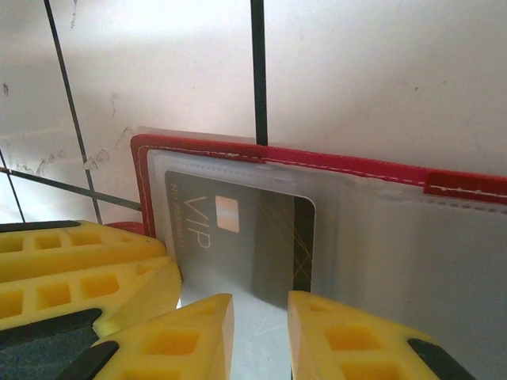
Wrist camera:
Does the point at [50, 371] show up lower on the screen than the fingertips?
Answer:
yes
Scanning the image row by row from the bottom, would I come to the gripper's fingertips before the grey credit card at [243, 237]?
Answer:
yes
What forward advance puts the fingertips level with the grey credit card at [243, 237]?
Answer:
0.5 inches
